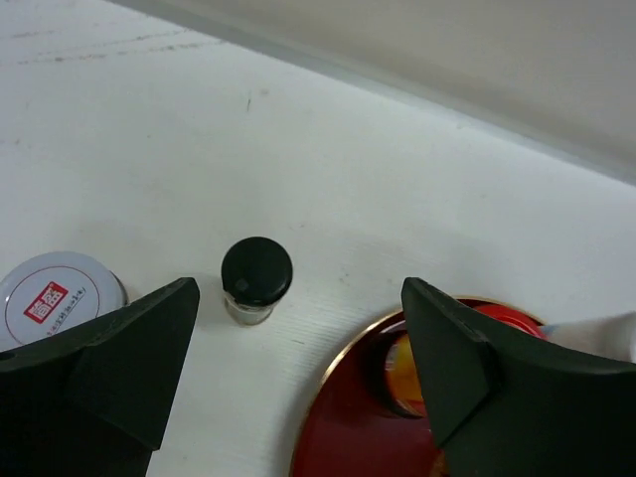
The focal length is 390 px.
Prompt: fingertips to the black-topped bottle located at (256, 270) under 5.5 cm?
Response: No

